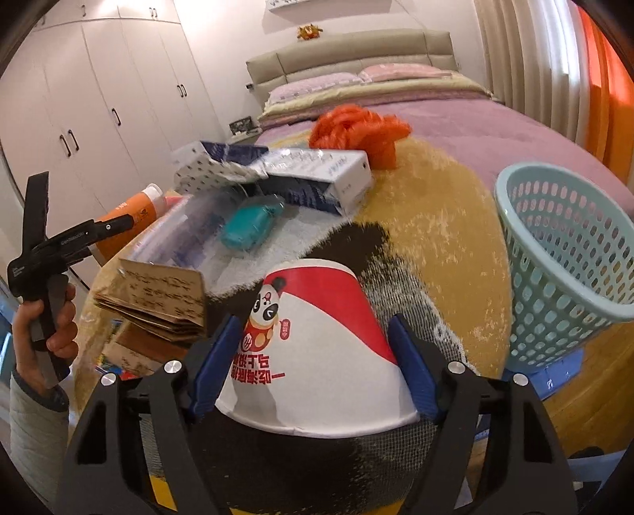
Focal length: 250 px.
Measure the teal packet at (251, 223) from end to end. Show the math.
True size ≈ 6.6 cm
Edges: (230, 249), (275, 195)
Size in the image = √((275 - 230)² + (249 - 195)²) = 70 px
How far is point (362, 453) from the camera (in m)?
0.089
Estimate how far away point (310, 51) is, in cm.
154.5
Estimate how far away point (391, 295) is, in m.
0.146
